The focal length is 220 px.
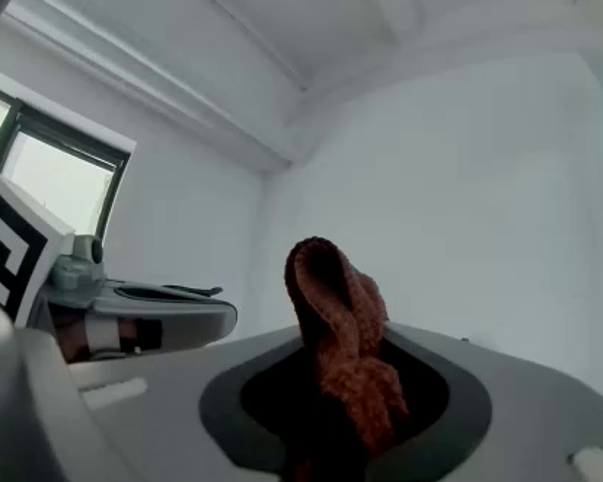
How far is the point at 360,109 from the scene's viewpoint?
1.359 metres

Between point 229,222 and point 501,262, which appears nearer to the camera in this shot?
point 501,262

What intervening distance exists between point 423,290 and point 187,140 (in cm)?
175.5

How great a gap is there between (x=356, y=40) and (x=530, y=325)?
248.0 cm

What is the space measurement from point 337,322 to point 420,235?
1.034m

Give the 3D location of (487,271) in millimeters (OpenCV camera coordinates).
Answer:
(764, 150, 717)

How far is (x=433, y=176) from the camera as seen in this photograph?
0.944 meters

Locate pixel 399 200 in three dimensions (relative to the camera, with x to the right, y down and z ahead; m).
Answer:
(0.511, -0.212, 1.060)

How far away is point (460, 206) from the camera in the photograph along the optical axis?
832mm

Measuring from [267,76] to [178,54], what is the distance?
2.719 ft

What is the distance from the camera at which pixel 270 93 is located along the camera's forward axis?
72.66 inches

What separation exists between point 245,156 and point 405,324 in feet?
5.158

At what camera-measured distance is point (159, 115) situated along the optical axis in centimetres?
129.5

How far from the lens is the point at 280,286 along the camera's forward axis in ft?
5.202

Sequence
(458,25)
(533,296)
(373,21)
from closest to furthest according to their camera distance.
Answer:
(533,296) → (458,25) → (373,21)

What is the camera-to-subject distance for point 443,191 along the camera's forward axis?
0.899m

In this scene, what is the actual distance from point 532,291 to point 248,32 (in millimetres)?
2767

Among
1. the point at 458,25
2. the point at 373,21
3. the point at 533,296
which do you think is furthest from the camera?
the point at 373,21

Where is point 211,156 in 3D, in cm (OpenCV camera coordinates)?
(-69.5, -61.7, 159.5)

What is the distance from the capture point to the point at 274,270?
5.439ft

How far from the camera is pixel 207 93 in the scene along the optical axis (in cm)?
116.7

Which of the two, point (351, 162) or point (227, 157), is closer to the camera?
point (351, 162)

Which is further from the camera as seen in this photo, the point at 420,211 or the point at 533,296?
the point at 420,211
